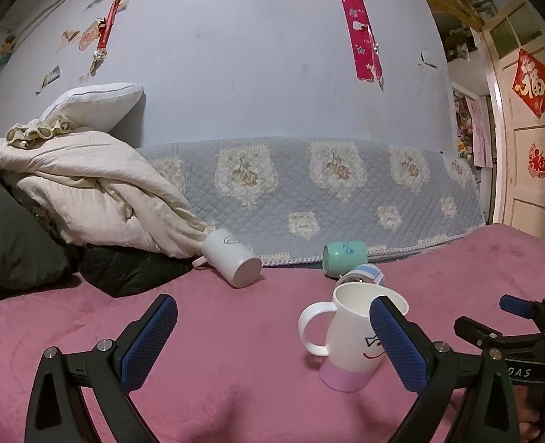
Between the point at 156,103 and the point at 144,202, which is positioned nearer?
the point at 144,202

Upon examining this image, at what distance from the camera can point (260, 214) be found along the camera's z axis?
26.62 inches

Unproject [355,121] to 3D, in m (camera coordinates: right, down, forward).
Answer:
(0.313, -0.381, 0.764)

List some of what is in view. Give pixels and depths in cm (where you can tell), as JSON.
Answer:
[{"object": "grey floral quilted cover", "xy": [329, 190], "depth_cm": 68.9}, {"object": "teal cup", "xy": [344, 257], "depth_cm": 47.7}, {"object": "door", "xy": [533, 131]}, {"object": "white mug", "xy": [232, 259], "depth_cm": 42.0}]

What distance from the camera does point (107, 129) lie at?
0.627 metres

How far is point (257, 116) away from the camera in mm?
746

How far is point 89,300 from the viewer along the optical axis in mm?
314

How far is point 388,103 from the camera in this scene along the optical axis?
75.2 cm

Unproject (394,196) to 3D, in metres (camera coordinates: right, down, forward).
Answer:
(0.412, -0.086, 0.693)

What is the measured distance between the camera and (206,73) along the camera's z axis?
2.303 ft

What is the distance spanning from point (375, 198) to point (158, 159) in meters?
0.729

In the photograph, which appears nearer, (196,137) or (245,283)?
(245,283)

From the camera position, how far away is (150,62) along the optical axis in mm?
668

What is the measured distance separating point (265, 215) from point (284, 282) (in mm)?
262

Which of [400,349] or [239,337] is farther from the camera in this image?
[239,337]

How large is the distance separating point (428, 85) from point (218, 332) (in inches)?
47.47

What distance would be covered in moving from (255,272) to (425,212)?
0.640 metres

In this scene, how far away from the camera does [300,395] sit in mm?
186
